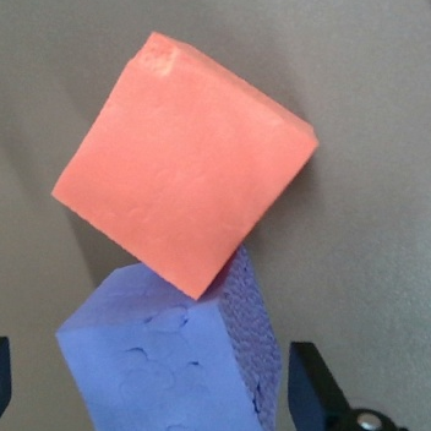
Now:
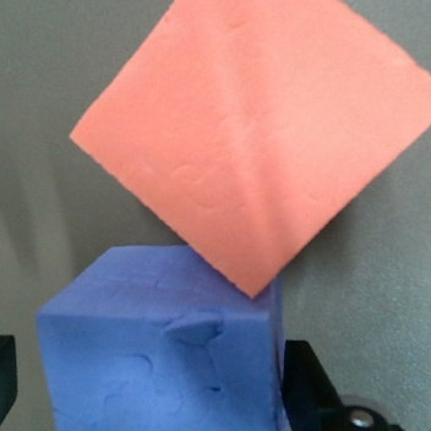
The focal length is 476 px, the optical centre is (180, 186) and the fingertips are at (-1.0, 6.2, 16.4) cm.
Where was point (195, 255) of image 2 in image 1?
[152, 271]
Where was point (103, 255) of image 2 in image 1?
[108, 277]
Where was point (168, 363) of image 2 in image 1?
[157, 350]
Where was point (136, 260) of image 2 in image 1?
[132, 276]
